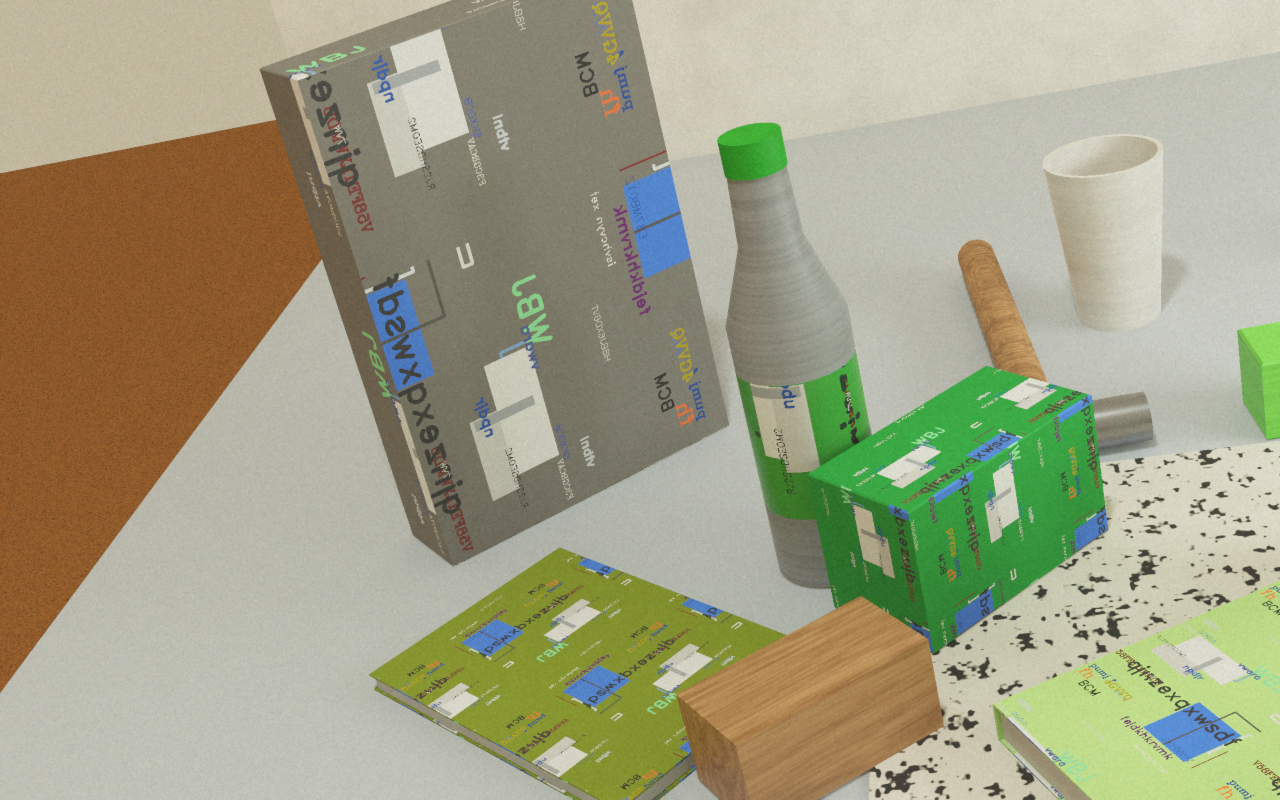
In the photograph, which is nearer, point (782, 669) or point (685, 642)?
point (782, 669)

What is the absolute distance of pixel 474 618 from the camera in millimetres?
885

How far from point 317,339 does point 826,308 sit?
2.084 ft

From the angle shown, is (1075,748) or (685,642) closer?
(1075,748)

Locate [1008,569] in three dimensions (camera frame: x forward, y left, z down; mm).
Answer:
(799, -174, 80)

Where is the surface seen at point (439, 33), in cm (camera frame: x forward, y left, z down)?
(87.0, 10.3, -18.9)

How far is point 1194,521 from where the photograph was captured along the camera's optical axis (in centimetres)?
83.0

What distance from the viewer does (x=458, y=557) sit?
0.96 m

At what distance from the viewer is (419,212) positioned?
0.89 m

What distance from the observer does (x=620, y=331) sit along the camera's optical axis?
97.7 centimetres

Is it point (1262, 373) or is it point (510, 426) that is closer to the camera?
point (1262, 373)

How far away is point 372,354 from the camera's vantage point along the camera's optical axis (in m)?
0.92

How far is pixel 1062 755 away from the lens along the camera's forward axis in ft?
2.20

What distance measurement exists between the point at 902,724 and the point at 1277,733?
151 mm

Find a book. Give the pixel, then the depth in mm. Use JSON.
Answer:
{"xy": [574, 676], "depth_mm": 816}

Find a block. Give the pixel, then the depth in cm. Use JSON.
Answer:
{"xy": [813, 707], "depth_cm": 69.3}

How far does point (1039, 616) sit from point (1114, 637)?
0.128ft

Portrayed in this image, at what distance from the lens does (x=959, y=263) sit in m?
1.14

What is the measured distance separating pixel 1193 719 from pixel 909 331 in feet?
1.52
